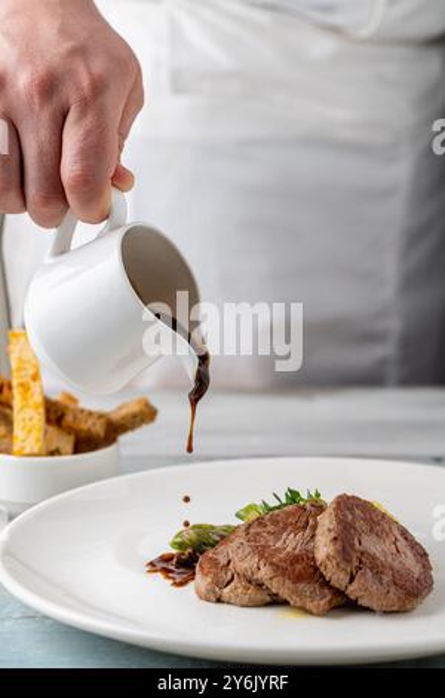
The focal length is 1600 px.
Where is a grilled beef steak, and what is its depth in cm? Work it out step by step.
Position in the image: (269, 563)
Endpoints: (196, 573), (313, 557)
Apparent span = √((313 − 196)² + (573 − 557)²) = 118 px
Physical span ≈ 5.3 cm
Depth = focal length × physical span / apparent span = 1600 × 5.3 / 118 = 71.9 cm
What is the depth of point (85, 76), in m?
0.75
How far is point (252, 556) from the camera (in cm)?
71.2
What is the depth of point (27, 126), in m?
0.74
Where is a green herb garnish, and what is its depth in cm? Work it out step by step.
Position in the image: (279, 505)
Endpoints: (236, 516), (318, 492)
Apparent span = √((318 − 236)² + (516 − 492)²) = 85 px
Physical span ≈ 4.3 cm
Depth = focal length × physical span / apparent span = 1600 × 4.3 / 85 = 80.9 cm
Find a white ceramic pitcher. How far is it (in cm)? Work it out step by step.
Position in the image: (107, 303)
Endpoints: (67, 382), (146, 226)
Apparent span = √((146 − 67)² + (382 − 226)²) = 175 px
Physical span ≈ 8.3 cm
Depth = focal length × physical span / apparent span = 1600 × 8.3 / 175 = 75.9 cm
